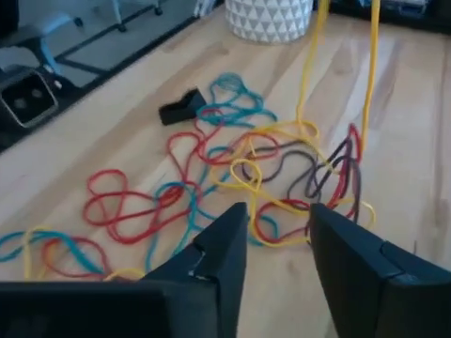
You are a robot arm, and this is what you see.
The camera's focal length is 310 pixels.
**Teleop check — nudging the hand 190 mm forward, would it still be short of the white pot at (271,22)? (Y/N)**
Y

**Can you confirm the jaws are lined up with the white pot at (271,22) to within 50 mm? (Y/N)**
N

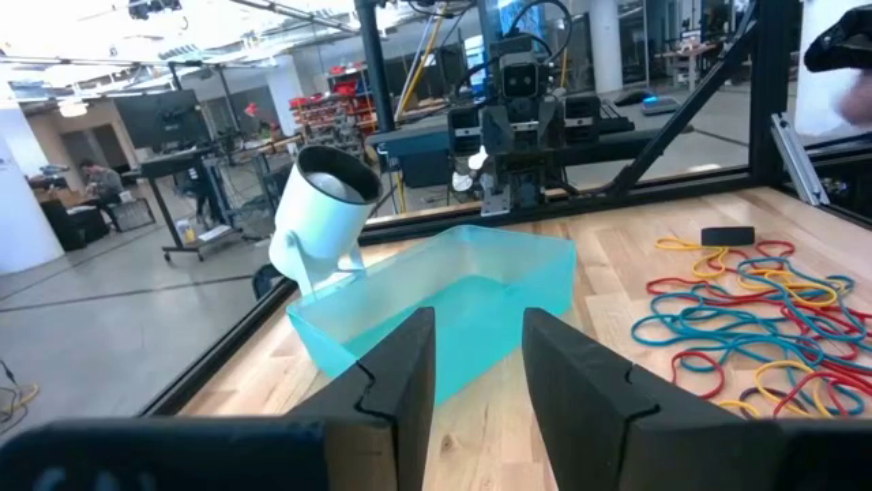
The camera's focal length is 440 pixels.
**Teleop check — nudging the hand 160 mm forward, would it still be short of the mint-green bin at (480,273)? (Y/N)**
Y

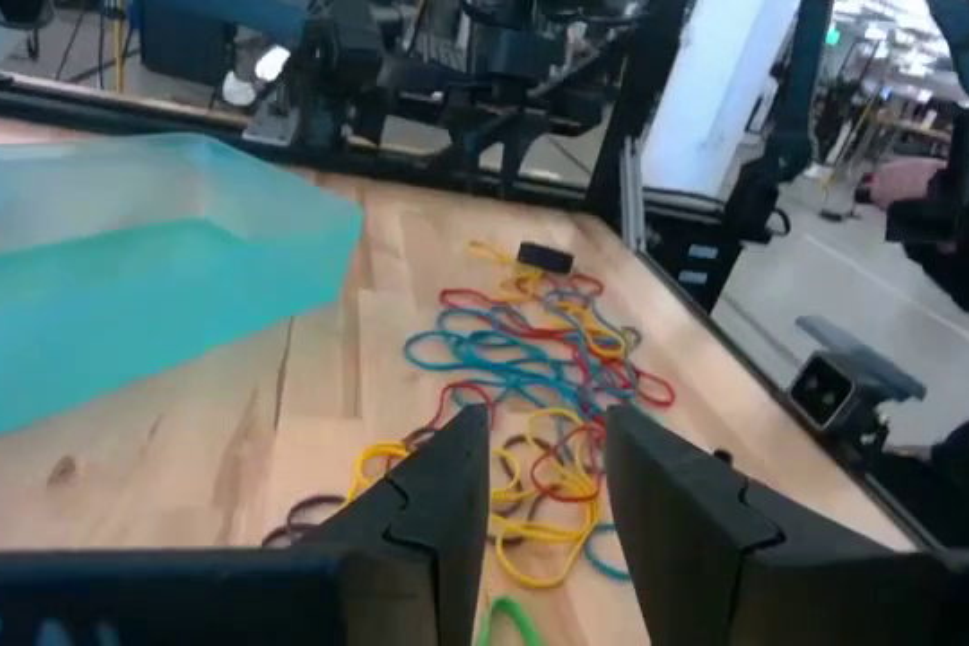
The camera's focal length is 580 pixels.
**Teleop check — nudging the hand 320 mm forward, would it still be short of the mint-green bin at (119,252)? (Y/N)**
N

